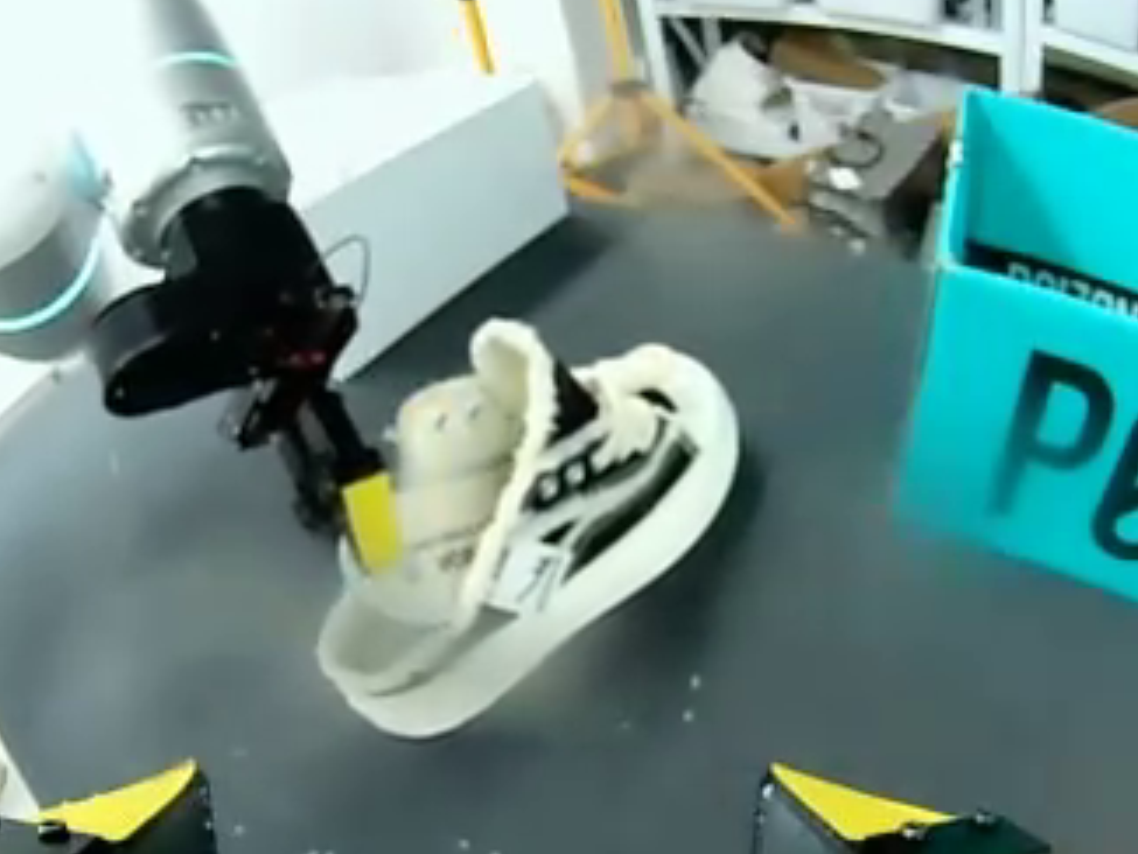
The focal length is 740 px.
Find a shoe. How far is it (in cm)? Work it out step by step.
Pixel: (544, 512)
Opposite edges: (400, 409), (603, 612)
Size in the image = sqrt((603 - 400)^2 + (612 - 409)^2) = 287 px
Physical size ≈ 13.6 cm
Distance from the camera = focal length * physical size / size in the image = 740 * 13.6 / 287 = 35.1 cm
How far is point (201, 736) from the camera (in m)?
0.369
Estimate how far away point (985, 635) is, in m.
0.298
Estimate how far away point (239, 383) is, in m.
0.319
